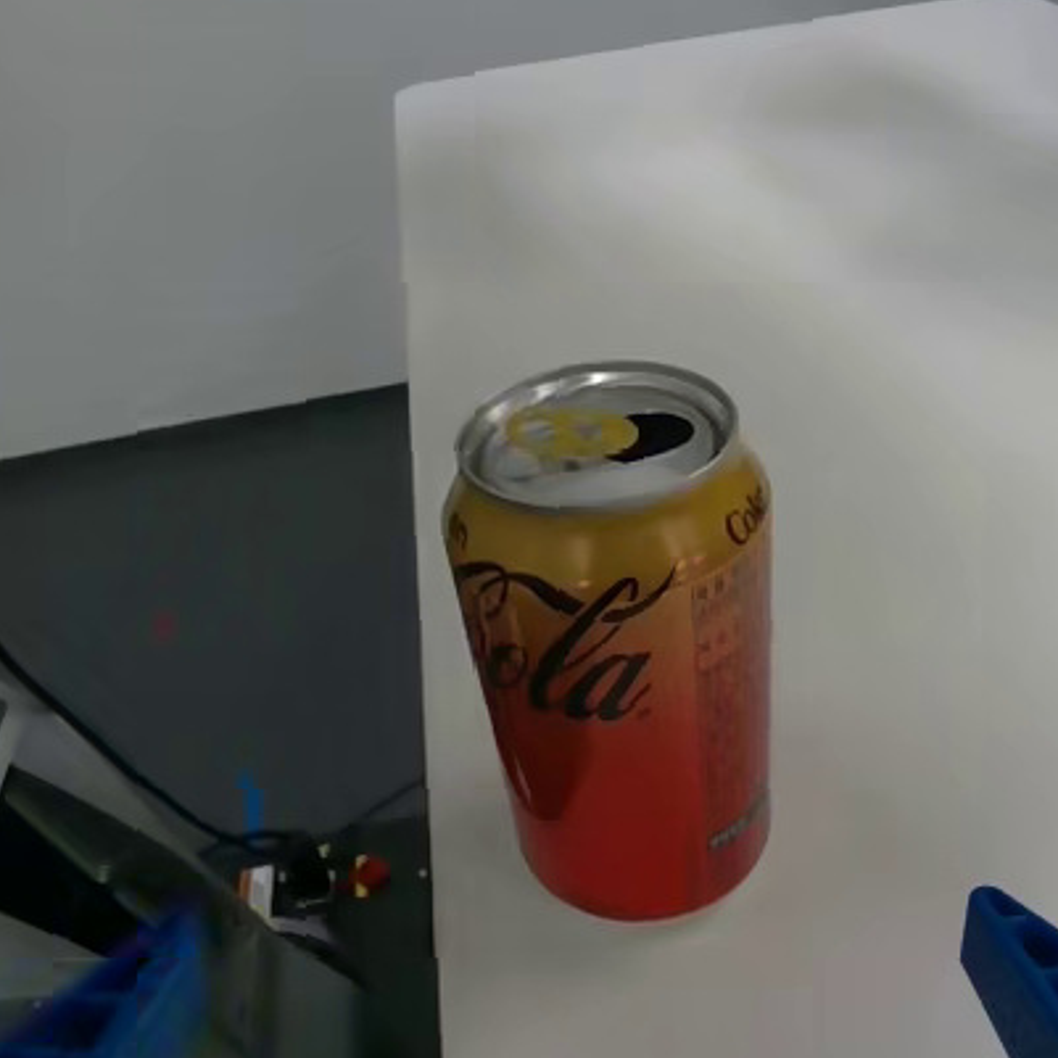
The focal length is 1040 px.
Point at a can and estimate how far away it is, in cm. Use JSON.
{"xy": [613, 576], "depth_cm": 18.1}
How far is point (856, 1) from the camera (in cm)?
173.6
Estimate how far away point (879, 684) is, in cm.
31.0
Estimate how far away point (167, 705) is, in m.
1.596
